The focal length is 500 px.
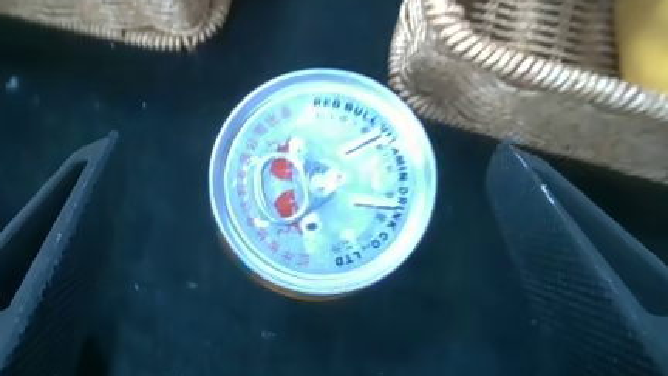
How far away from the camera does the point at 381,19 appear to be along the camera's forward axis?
23.1 centimetres

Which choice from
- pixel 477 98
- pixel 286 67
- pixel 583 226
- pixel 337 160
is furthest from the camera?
pixel 286 67

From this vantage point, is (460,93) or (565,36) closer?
(460,93)

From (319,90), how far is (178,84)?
10.9 centimetres

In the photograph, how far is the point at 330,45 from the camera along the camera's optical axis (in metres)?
0.228

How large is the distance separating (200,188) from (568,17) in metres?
0.180

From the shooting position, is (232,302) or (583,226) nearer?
(583,226)

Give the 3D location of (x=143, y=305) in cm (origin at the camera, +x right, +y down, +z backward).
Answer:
(-8.2, 5.0, -20.7)

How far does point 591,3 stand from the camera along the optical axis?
237 mm

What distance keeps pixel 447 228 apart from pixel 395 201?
0.096 m

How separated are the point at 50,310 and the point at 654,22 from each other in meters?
0.213

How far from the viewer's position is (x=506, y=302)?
221mm

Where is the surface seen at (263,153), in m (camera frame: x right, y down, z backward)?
(-0.019, -0.009, -0.133)

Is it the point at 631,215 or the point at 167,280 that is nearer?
the point at 167,280

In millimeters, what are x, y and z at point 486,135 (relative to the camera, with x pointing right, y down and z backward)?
(65, -23, -228)

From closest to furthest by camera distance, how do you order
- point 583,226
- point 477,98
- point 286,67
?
1. point 583,226
2. point 477,98
3. point 286,67

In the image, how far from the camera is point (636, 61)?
0.205m

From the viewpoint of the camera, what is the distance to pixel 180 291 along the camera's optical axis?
0.209 meters

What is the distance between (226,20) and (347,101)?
117 mm

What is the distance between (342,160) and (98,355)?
5.73 inches

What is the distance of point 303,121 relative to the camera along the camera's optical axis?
13.5 cm

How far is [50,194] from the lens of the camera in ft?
0.307

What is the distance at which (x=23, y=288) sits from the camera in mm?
75
